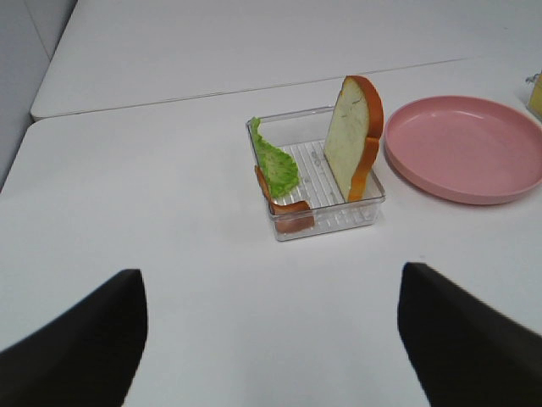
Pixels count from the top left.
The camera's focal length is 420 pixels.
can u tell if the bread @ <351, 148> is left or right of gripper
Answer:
right
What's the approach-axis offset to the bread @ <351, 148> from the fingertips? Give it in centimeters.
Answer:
about 37.6 cm
